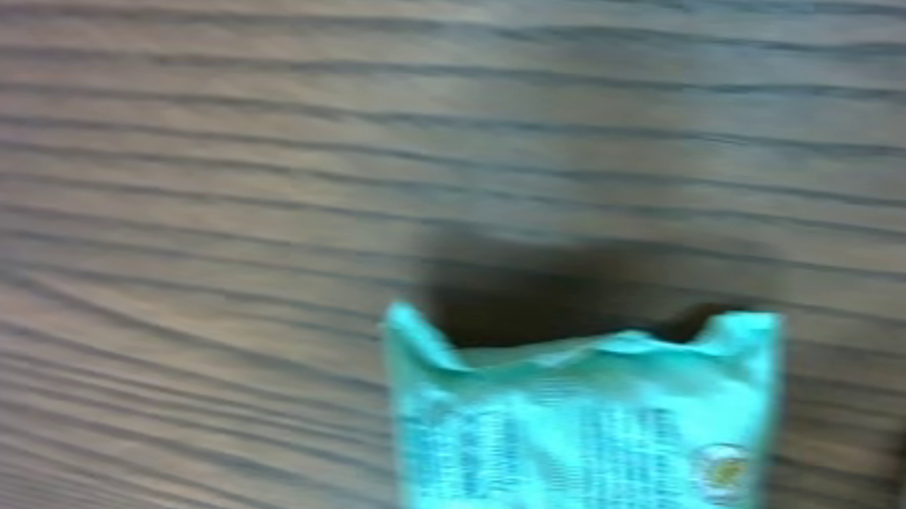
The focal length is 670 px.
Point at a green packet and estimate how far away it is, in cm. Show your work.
Location: (585, 442)
Endpoints: (406, 491), (757, 499)
Span in the image = √((757 - 406)² + (499 - 491)²) = 351 px
True span ≈ 7.4 cm
Depth = focal length · true span / span in the image = 670 · 7.4 / 351 = 14.1 cm
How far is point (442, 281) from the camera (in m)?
0.153
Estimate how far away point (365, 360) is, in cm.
16.0
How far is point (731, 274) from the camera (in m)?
0.147
